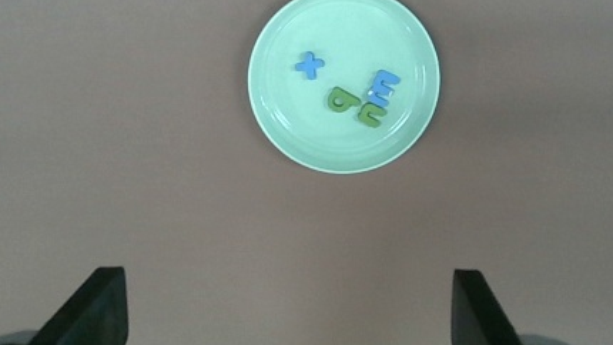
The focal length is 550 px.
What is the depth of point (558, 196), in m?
0.633
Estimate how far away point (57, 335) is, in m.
0.115
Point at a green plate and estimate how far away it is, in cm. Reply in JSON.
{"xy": [291, 129], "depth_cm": 60.8}
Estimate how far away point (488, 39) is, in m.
0.594
